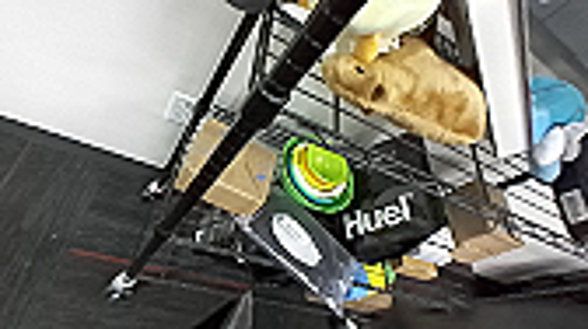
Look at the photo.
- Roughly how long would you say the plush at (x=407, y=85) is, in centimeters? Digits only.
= 16.7
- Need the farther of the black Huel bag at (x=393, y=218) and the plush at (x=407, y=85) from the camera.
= black Huel bag
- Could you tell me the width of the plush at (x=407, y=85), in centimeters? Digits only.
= 8.7
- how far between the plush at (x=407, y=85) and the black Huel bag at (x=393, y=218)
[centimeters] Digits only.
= 44.9
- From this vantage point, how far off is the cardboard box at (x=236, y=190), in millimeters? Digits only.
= 597
